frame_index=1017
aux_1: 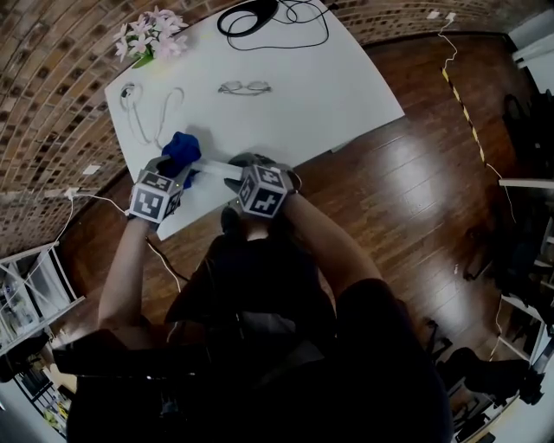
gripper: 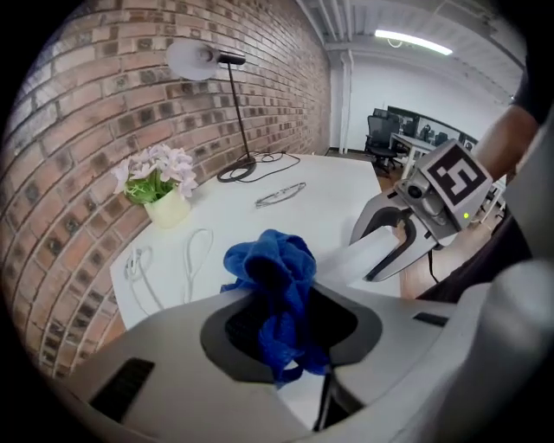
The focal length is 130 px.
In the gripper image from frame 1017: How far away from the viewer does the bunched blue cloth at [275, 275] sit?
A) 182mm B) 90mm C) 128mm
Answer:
B
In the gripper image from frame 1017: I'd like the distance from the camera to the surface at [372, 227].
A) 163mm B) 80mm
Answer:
A
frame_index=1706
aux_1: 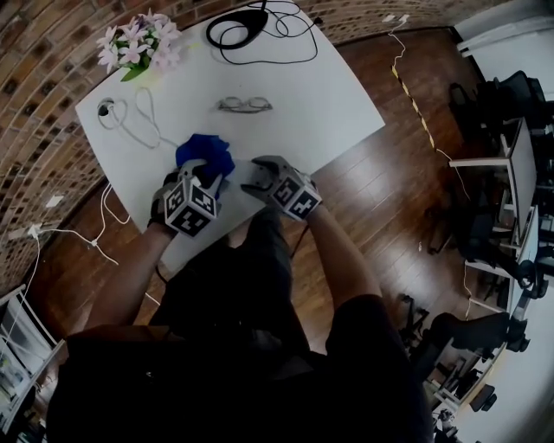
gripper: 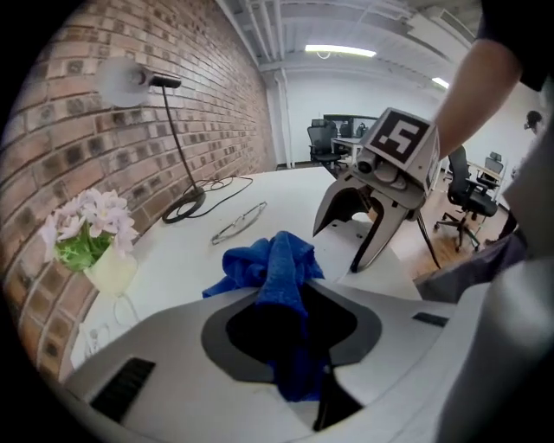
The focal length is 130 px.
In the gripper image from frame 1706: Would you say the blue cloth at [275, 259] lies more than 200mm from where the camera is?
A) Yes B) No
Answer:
B
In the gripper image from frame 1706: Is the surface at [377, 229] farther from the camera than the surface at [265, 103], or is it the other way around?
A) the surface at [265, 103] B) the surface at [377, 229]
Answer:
A
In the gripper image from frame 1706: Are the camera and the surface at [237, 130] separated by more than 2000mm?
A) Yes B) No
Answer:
B
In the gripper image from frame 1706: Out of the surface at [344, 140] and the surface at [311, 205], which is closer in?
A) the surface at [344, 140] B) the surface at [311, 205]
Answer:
B
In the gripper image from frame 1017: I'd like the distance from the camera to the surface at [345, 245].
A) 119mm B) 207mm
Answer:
B
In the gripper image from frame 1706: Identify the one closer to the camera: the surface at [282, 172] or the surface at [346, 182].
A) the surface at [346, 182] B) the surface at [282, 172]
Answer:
A
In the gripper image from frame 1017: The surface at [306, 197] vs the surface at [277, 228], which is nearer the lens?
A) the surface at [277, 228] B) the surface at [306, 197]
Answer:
A
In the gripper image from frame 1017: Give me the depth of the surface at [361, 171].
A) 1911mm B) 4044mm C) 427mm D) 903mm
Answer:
C
